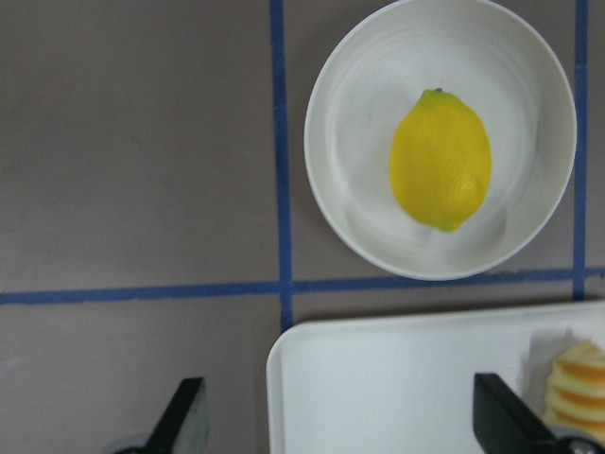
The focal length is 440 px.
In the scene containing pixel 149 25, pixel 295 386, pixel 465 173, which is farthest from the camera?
pixel 295 386

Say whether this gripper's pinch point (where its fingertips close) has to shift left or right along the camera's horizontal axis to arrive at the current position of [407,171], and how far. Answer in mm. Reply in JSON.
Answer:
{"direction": "right", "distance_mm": 56}

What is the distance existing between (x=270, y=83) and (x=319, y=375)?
0.227 meters

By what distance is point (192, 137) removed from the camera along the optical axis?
327 millimetres

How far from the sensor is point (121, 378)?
0.340 m

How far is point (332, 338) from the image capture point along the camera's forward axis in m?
0.345

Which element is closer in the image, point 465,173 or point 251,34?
point 465,173

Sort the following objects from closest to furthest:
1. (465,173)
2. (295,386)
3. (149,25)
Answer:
1. (465,173)
2. (149,25)
3. (295,386)

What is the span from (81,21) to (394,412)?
14.96 inches

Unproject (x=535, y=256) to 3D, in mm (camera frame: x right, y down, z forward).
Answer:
(185, 24, 352)

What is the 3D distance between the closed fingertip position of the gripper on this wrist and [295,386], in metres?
0.199

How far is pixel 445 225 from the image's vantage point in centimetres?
29.5

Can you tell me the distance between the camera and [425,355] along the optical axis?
0.352 m

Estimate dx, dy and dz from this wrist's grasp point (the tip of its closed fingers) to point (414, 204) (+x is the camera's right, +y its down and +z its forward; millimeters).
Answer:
(61, -72, 131)

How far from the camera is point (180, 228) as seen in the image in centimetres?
33.3

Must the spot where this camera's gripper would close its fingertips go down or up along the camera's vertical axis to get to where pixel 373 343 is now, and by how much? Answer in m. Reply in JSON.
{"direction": "down", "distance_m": 0.035}

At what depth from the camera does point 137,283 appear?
1.097 feet

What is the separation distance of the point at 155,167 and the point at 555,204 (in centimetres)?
29.6

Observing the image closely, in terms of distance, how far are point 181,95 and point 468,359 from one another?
303 millimetres

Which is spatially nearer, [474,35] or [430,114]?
[430,114]

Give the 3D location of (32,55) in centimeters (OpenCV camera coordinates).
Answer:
(-19.6, -12.4, 31.4)

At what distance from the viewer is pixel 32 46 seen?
314 mm

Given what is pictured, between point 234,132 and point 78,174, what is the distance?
0.390ft

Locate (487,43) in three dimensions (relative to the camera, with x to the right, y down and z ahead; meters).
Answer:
(0.134, -0.134, 0.321)

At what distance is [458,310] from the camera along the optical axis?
1.157 ft

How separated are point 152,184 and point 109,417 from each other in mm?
185
